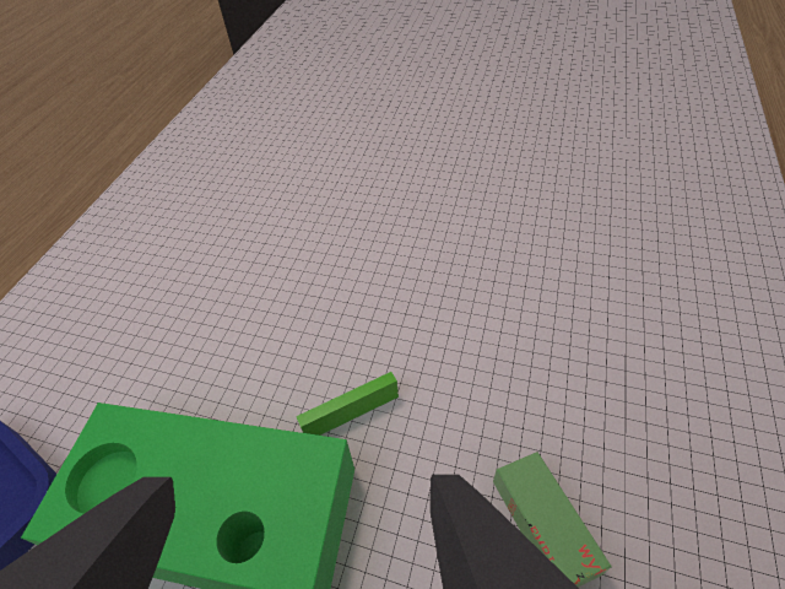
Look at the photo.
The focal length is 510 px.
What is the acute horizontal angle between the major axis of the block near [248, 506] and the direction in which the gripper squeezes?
approx. 12 deg
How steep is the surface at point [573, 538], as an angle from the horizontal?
approx. 0 deg
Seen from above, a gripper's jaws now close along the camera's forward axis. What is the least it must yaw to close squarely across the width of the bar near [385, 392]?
approx. 28 deg
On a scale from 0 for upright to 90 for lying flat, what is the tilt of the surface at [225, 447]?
approx. 90 deg
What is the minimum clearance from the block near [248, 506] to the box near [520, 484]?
approx. 3in
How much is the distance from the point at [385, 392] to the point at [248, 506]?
approx. 4in
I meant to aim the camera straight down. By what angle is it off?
approx. 40 deg
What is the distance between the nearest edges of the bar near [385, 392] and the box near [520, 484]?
approx. 3in
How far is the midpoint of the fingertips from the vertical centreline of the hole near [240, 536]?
approx. 3in
